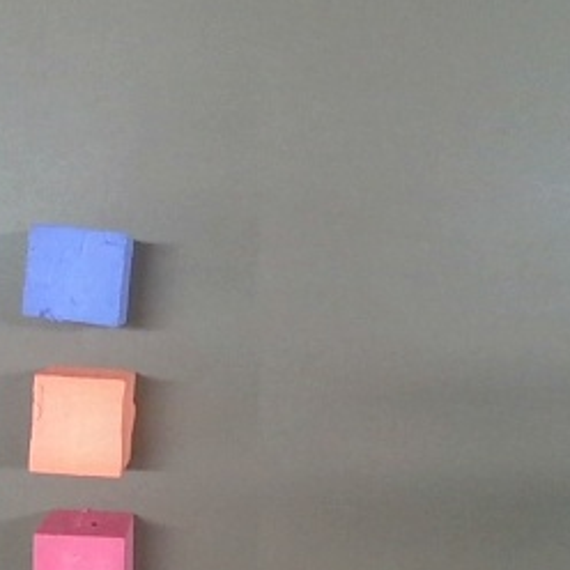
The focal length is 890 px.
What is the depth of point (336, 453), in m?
0.625
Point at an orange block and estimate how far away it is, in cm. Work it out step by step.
Pixel: (83, 407)
Edge pixels: (79, 475), (86, 367)
Size in the image = sqrt((86 - 79)^2 + (475 - 367)^2) = 108 px
Actual size: about 6.9 cm
Distance = focal length * actual size / size in the image = 890 * 6.9 / 108 = 56.9 cm
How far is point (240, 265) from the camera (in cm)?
61.6
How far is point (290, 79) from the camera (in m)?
0.604
